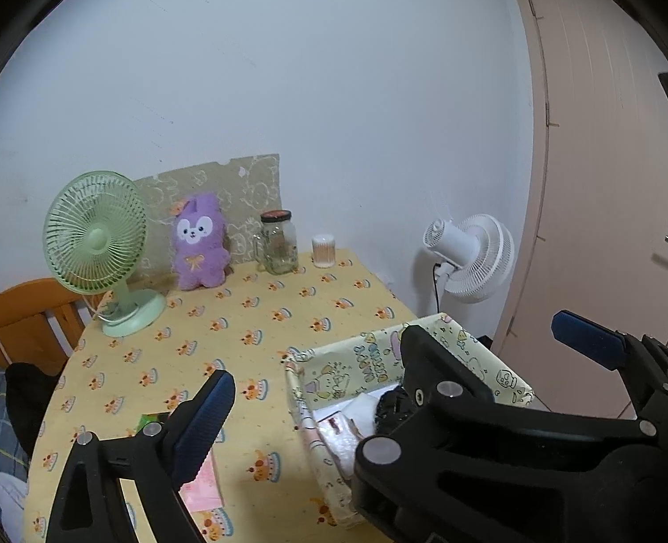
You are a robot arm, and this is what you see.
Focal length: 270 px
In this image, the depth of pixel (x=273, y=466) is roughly 9.0 in.
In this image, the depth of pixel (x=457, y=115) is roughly 29.6 in.
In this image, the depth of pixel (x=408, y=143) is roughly 29.4 in.
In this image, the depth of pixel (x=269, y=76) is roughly 21.5 in.
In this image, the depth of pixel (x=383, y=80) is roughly 25.1 in.
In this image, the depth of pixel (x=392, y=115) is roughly 27.3 in.
